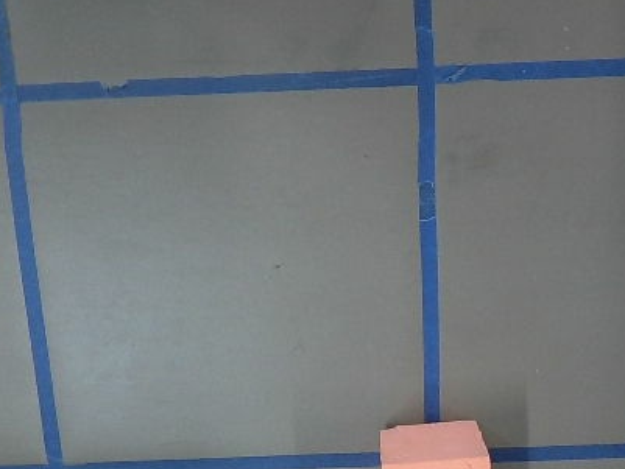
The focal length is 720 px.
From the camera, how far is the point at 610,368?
1.432 ft

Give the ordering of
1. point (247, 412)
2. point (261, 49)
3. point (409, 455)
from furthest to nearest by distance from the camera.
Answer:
point (247, 412) → point (261, 49) → point (409, 455)

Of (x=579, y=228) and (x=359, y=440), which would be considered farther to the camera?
(x=359, y=440)

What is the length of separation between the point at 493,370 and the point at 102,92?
28.9 centimetres

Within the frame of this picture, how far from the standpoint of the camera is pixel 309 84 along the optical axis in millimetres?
431

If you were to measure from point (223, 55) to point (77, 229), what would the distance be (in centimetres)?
13.8

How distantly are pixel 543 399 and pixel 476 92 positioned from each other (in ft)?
0.639

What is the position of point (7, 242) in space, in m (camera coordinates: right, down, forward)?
(-0.185, 0.005, 0.460)

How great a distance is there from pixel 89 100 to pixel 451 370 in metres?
0.271

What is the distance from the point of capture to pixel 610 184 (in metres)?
0.422

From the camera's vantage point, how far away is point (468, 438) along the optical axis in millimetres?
416

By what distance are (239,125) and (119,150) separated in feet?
0.240

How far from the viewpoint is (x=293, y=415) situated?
459 mm

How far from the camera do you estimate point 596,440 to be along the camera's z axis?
0.443 meters

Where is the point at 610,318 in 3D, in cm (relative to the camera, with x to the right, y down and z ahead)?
(18.4, 5.2, 43.2)

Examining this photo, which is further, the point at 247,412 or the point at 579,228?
the point at 247,412

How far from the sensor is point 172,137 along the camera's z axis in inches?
17.41

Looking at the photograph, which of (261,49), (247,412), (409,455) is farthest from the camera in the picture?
(247,412)

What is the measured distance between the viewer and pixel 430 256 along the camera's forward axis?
437mm

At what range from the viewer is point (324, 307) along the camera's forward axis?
1.469ft

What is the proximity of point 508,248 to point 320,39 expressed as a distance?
6.52 inches

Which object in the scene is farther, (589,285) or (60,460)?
(60,460)

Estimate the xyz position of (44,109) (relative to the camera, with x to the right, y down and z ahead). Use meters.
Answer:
(-0.157, -0.073, 0.447)
